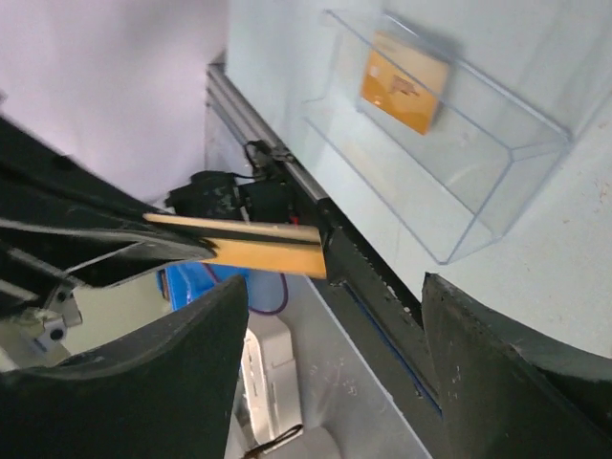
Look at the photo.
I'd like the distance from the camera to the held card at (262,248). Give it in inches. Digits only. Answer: 8.3
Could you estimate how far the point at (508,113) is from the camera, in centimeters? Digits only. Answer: 27.1
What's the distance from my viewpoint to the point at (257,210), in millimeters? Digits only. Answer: 514
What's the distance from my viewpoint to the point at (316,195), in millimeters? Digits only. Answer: 510
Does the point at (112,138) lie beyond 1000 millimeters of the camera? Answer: no
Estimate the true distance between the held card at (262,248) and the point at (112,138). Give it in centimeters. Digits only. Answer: 61.9
